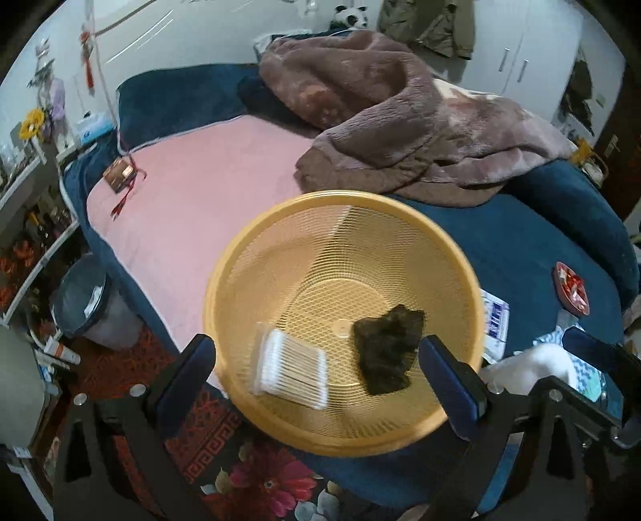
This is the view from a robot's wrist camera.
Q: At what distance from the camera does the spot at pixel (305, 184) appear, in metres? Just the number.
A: 0.461
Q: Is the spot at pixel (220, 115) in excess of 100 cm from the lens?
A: no
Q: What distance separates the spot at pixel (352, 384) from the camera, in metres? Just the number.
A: 0.267
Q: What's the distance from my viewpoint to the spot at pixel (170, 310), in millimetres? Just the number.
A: 324
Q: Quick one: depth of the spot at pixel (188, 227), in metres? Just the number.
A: 0.409
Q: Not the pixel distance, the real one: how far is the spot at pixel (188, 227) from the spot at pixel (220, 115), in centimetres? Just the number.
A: 45.9
